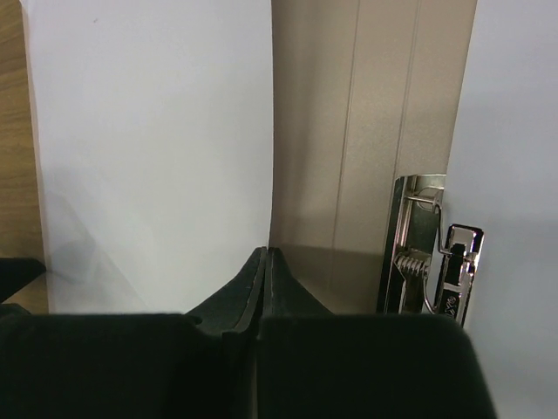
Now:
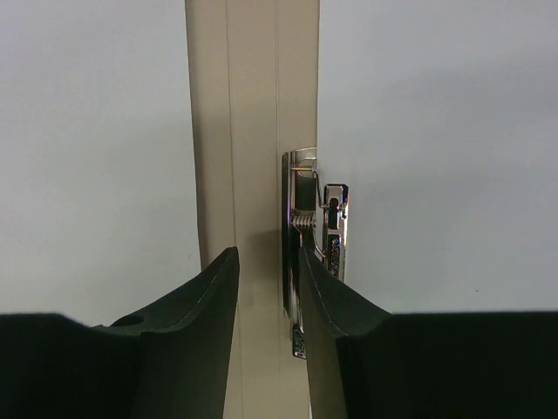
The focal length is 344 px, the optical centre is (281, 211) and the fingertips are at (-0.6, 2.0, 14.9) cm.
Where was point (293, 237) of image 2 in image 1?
[394, 282]
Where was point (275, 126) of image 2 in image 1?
[396, 144]
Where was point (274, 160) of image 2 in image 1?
[389, 182]
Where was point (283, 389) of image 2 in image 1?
out of view
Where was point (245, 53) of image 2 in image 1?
[372, 55]
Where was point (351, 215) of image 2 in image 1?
[482, 270]
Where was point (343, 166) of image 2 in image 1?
[484, 204]
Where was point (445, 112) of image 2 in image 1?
out of view
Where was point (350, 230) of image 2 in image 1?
[477, 289]
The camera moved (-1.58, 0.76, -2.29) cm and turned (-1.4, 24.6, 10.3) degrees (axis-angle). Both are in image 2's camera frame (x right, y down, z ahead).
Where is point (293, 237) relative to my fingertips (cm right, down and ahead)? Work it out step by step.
Match in image 1: (394, 282)
Lens distortion: small
With the camera's turn undone = (394, 282) rotated by (1.4, -24.6, -10.3) degrees = (252, 263)
Parallax in x = 252 - 293 = -41 px
Pixels from centre = 252 - 281 = -29 px
Depth = (focal length · move right - pixels from centre · move ahead) / parallax = (344 · (-1.58) - (-29) · (-2.29)) / (-41) = (-543.52 - 66.41) / (-41) = -609.93 / (-41) = 14.9 cm
Right of the camera = (x - centre x) · depth / focal length = (293 - 281) · 14.9 / 344 = 0.5 cm
Down from the camera = (y - centre y) · depth / focal length = (237 - 211) · 14.9 / 344 = 1.1 cm
Offset = (right, down, depth) - fingertips = (0.5, 1.1, 14.9) - (-0.6, 2.0, 14.9) = (1.1, -0.9, 0.0) cm
Would the fingertips close on that exact spot? maybe
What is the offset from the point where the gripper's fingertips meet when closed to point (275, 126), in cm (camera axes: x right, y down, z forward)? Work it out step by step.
Match in image 1: (396, 144)
Lens distortion: small
With the camera's turn undone = (396, 144) rotated by (1.4, -24.6, -10.3) degrees = (231, 132)
Parallax in x = 231 - 275 = -44 px
Pixels from centre = 231 - 281 = -50 px
Depth = (focal length · move right - pixels from centre · move ahead) / parallax = (344 · (-1.58) - (-50) · (-2.29)) / (-44) = (-543.52 - 114.5) / (-44) = -658.02 / (-44) = 15.0 cm
Right of the camera = (x - centre x) · depth / focal length = (275 - 281) · 15.0 / 344 = -0.3 cm
Down from the camera = (y - centre y) · depth / focal length = (126 - 211) · 15.0 / 344 = -3.7 cm
Offset = (right, down, depth) - fingertips = (-0.3, -3.7, 15.0) - (-0.6, 2.0, 14.9) = (0.3, -5.7, 0.1) cm
Would the fingertips close on that exact spot? no
